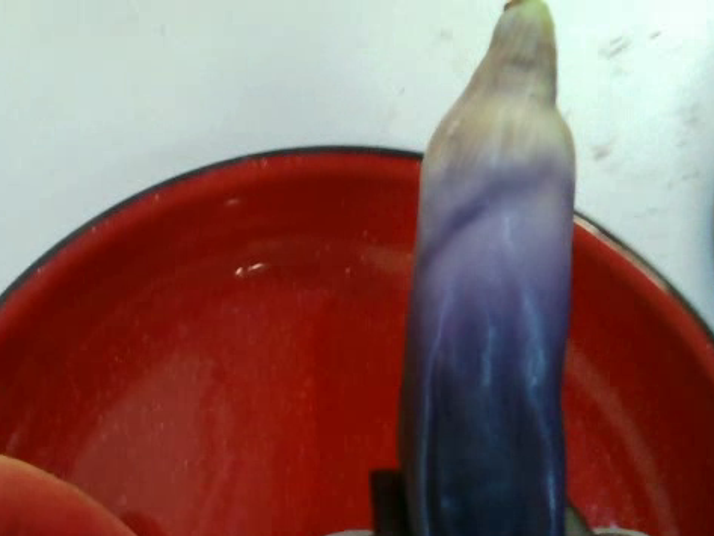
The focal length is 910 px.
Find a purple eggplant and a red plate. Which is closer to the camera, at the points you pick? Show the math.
Purple eggplant: at (482, 423), depth: about 14.3 cm
Red plate: at (193, 361), depth: about 28.6 cm
Comparison: 14.3 < 28.6
Closer: purple eggplant
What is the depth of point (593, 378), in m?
0.27
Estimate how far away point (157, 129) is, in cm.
31.1
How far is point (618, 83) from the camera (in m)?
0.30
